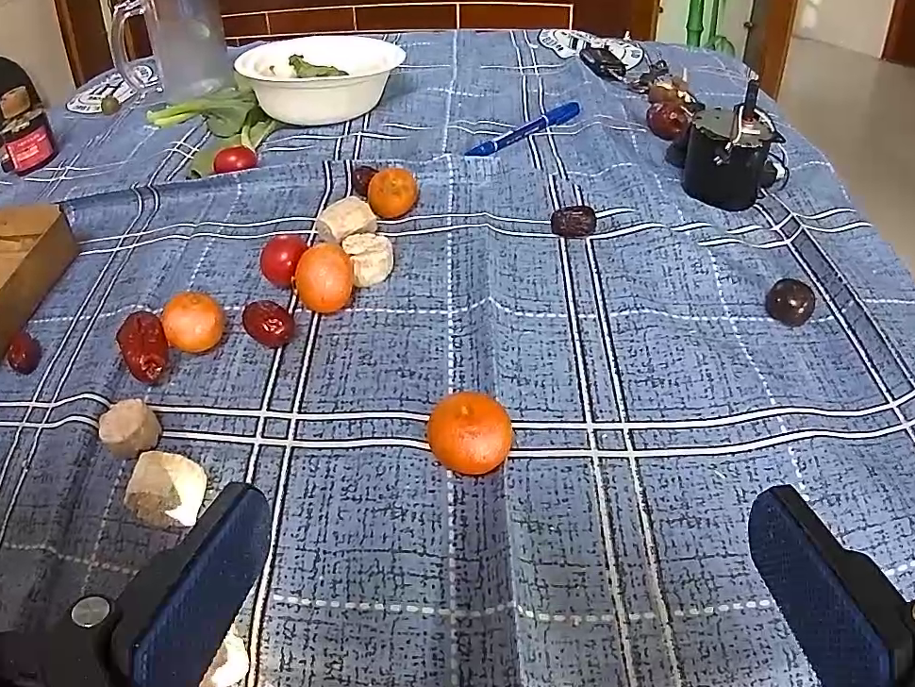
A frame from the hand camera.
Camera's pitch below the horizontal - 45°
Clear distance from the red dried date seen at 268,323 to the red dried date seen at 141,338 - 41 mm
